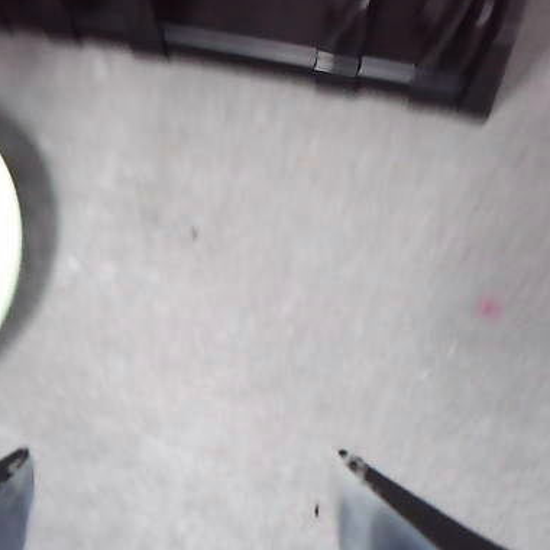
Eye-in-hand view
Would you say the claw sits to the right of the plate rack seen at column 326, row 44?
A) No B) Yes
A)
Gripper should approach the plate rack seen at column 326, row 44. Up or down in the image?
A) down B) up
B)
